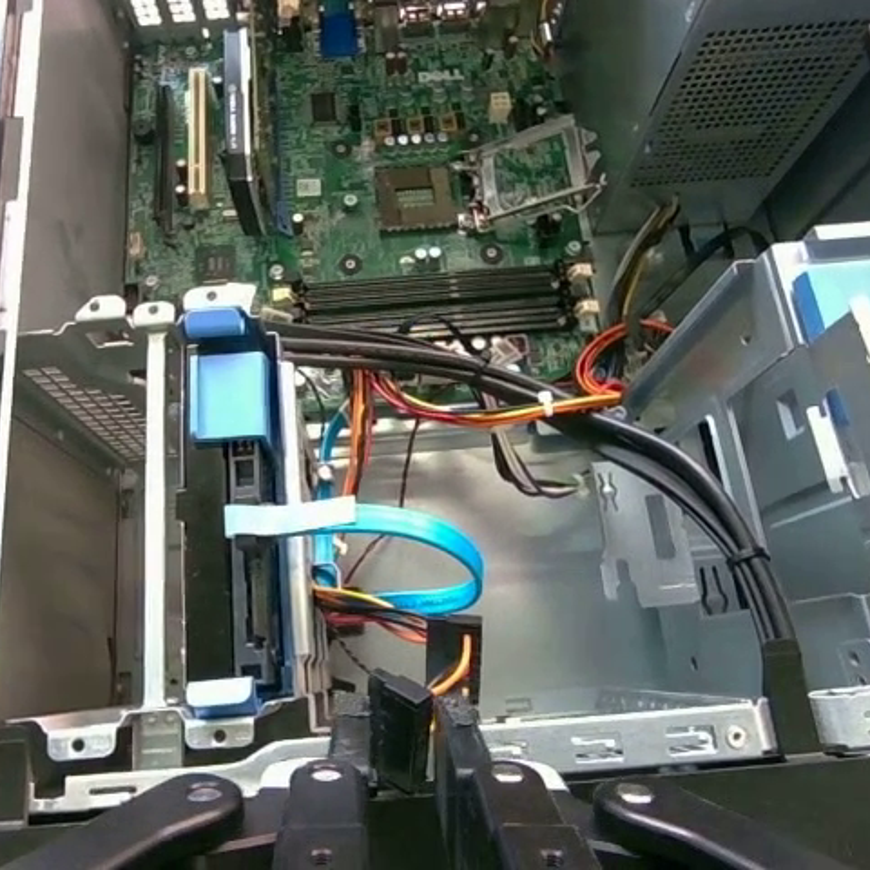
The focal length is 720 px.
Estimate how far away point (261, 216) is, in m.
0.351
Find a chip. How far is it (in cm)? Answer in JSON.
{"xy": [415, 194], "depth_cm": 39.1}
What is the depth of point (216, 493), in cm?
20.3
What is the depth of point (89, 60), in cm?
36.5
